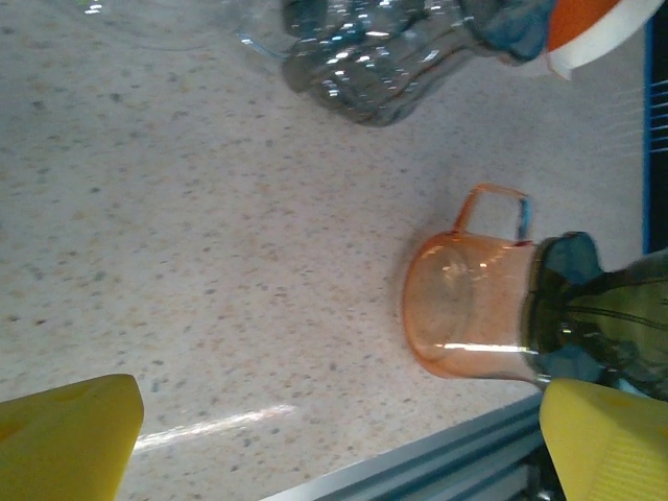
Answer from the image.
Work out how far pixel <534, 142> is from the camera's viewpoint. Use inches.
15.7 inches, roughly.
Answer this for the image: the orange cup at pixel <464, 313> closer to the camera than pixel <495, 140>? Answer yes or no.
Yes.
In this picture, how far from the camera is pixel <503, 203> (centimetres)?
Somewhere near 36.2 centimetres.
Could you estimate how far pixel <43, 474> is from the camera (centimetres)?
Maybe 6.5 centimetres.
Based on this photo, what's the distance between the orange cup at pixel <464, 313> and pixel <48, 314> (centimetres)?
About 21.4 centimetres apart.
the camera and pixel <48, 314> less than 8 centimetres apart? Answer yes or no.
No.
